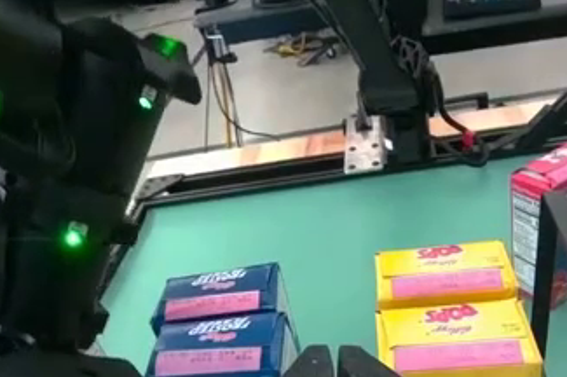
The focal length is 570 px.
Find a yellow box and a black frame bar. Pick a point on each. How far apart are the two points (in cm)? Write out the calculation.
Yellow box: at (461, 273), depth ≈ 28.9 cm
Black frame bar: at (562, 231), depth ≈ 28.0 cm
Offset in the image plane ≈ 5.2 cm
Depth offset = 28.9 − 28.0 = 0.9 cm
Total distance = √(offset in the image plane² + depth offset²) = √(5.2² + 0.9²) = 5.3 cm
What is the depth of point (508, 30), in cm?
96.4
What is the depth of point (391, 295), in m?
0.290
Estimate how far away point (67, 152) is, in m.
0.201
